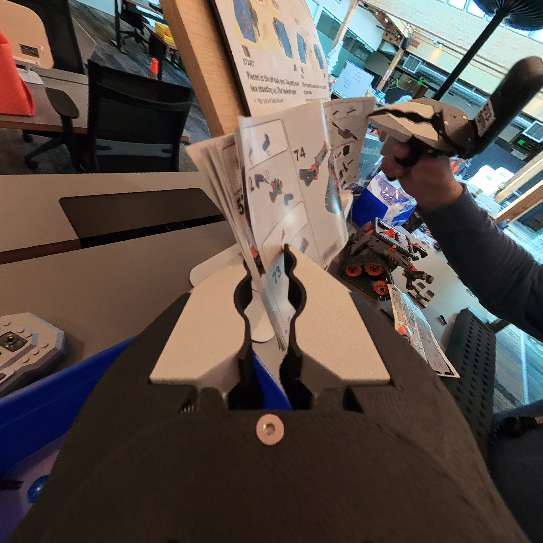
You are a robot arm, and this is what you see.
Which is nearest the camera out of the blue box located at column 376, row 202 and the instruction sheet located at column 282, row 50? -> The instruction sheet
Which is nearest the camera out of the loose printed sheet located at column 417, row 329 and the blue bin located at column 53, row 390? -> The blue bin
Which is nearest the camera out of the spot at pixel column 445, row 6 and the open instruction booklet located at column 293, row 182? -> The open instruction booklet located at column 293, row 182
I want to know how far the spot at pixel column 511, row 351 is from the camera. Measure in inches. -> 108.3 inches
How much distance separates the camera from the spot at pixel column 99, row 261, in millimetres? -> 321 millimetres
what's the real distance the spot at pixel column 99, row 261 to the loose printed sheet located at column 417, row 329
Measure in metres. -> 0.558 metres
